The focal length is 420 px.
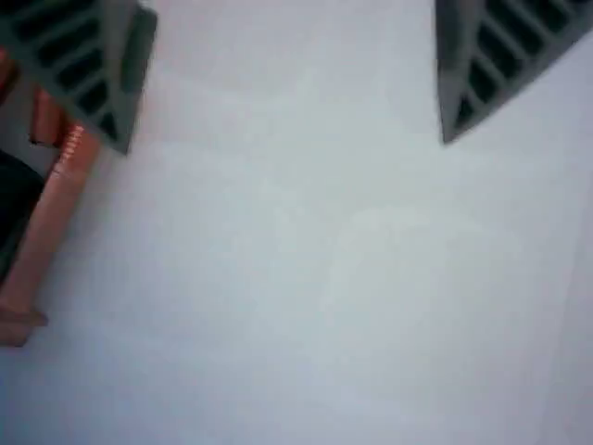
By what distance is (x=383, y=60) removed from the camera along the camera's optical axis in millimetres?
233

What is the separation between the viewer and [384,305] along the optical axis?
232 millimetres

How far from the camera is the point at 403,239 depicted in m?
0.233

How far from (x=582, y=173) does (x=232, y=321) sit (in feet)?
0.694

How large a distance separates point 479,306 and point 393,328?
49 mm

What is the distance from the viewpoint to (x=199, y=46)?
9.03 inches

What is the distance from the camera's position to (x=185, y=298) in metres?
0.231

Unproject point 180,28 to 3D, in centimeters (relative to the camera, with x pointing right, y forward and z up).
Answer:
(-6.3, 22.9, 10.6)

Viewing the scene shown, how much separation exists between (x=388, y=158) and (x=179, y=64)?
12.6 centimetres

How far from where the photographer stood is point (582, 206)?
9.22 inches

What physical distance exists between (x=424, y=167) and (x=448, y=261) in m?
0.054

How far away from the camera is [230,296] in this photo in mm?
232

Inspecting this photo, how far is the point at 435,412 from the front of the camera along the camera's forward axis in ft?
0.756

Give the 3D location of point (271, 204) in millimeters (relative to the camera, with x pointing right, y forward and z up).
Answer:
(-14, 232, 10)
